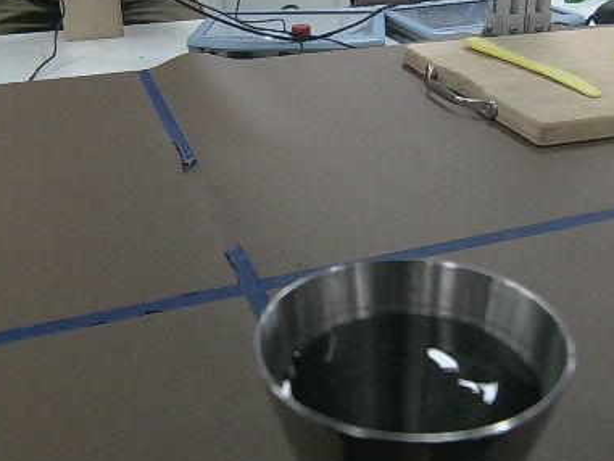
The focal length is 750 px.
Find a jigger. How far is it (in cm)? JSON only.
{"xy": [413, 374], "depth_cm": 20.7}
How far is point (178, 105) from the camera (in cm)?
60.7
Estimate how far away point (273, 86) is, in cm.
65.1
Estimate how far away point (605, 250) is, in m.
0.39
